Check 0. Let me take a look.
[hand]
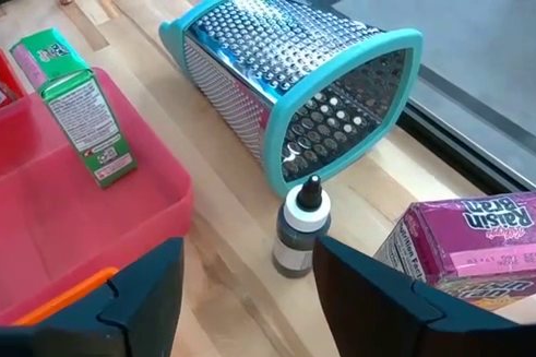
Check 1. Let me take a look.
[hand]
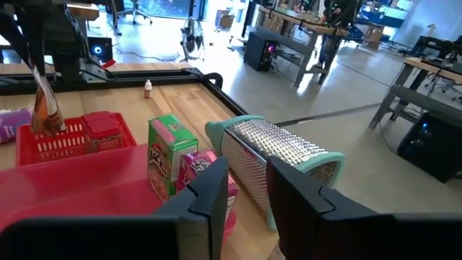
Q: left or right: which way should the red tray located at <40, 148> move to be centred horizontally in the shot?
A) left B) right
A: B
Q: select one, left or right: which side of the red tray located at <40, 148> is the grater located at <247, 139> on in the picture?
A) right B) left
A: A
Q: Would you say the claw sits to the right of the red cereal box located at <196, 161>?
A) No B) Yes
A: B
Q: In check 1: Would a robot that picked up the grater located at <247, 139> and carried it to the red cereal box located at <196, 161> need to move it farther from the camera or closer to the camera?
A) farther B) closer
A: B
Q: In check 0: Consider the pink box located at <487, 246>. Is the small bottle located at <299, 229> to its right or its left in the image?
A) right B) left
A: B
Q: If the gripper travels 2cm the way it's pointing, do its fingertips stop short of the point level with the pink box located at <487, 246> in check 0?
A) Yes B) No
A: A
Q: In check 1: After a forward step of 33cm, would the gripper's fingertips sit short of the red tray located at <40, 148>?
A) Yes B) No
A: B
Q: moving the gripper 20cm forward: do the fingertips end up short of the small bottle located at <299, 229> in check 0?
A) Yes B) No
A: B
